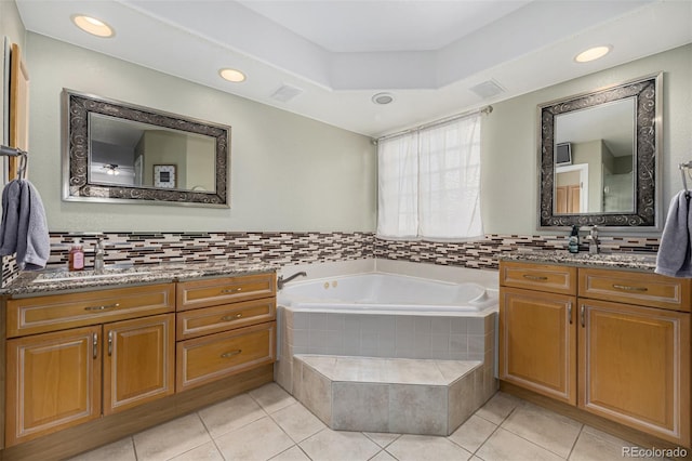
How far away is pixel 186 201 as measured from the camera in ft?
7.60

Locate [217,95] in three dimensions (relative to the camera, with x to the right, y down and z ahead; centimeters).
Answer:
(-105, -110, 248)

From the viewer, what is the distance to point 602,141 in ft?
7.00

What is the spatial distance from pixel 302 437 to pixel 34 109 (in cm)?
243

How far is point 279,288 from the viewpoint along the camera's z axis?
8.46ft

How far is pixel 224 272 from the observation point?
196 centimetres

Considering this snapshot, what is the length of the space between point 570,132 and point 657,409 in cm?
179

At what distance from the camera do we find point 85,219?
192 centimetres

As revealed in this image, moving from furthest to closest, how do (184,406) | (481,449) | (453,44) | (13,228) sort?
(453,44) > (184,406) > (481,449) > (13,228)

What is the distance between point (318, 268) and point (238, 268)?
1.15 meters

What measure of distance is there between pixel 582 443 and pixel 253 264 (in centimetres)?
225

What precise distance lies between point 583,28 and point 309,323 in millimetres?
2396

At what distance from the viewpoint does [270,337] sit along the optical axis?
2.17 metres

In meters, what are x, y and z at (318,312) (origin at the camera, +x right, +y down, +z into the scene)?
(-0.19, 0.55, 2.05)

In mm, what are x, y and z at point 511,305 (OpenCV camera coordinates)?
(1109, 502, 2025)

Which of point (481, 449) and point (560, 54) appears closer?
point (481, 449)

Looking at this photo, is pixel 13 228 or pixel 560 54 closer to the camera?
pixel 13 228

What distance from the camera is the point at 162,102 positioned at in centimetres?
223

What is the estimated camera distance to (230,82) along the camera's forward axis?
2.38 metres

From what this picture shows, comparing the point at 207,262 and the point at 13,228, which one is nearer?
the point at 13,228

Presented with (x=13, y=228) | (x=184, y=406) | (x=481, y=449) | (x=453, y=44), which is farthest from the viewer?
(x=453, y=44)

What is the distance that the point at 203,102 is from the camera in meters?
2.41

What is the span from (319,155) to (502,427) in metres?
2.67
